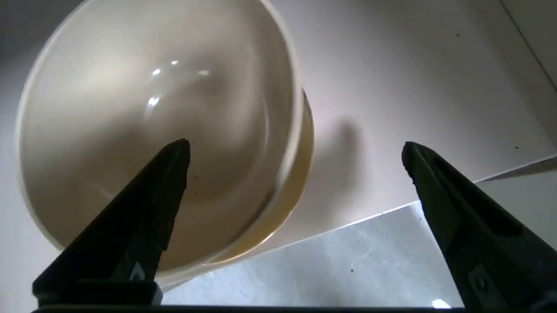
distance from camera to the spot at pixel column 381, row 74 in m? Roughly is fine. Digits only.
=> 0.19
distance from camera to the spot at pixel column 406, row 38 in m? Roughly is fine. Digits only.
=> 0.19
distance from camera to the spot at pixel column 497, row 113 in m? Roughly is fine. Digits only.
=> 0.18
